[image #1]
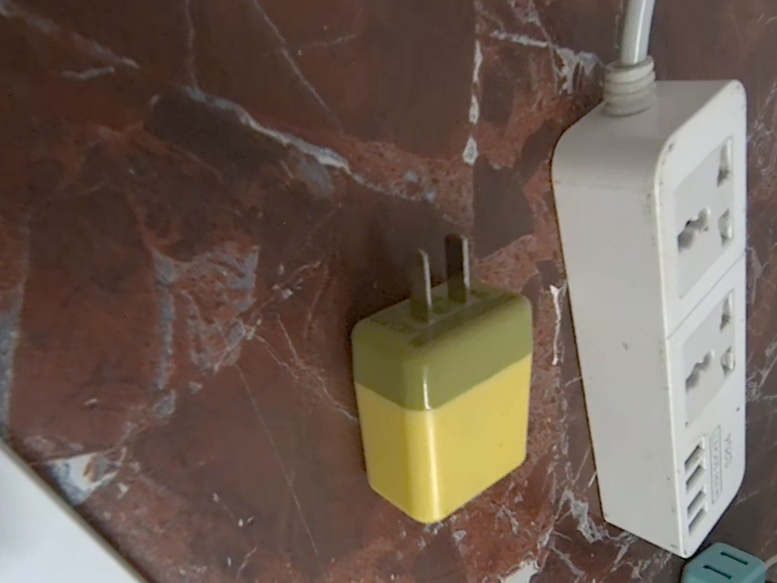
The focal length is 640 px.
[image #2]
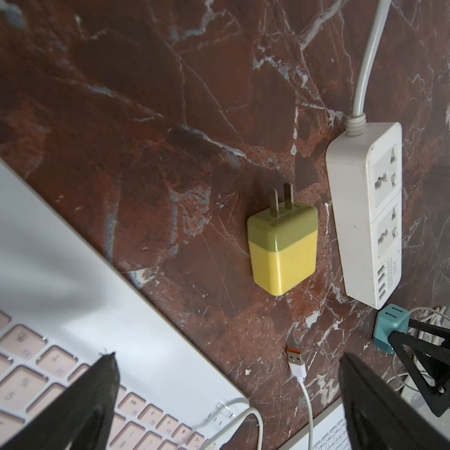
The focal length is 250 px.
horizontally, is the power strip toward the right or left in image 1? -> right
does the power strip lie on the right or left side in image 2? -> right
